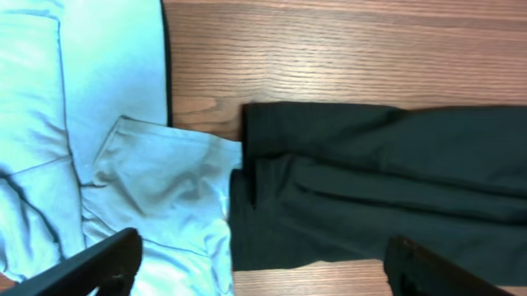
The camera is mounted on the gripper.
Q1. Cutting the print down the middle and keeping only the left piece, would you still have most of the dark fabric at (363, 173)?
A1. no

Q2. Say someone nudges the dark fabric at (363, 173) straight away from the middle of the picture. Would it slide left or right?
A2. right

